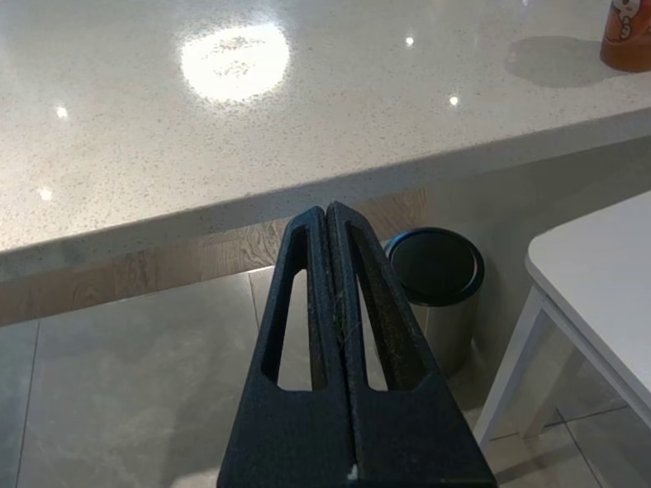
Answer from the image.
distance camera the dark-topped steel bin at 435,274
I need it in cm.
106.1 cm
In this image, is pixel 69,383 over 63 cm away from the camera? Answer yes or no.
Yes
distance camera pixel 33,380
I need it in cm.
126.2 cm
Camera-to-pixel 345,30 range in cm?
65.6 cm
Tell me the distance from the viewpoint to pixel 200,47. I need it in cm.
65.9 cm
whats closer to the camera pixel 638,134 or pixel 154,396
Pixel 638,134
